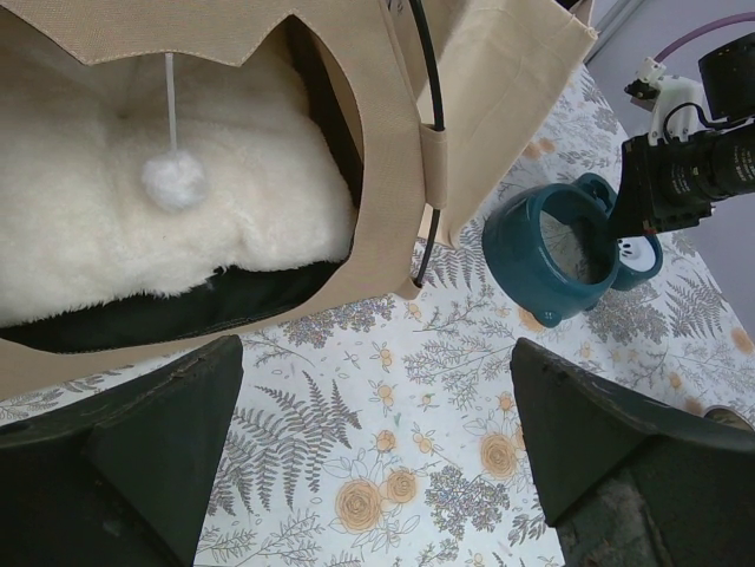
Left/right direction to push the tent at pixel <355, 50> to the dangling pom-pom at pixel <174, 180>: left.
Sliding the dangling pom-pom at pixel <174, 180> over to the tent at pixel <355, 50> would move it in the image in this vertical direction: up.
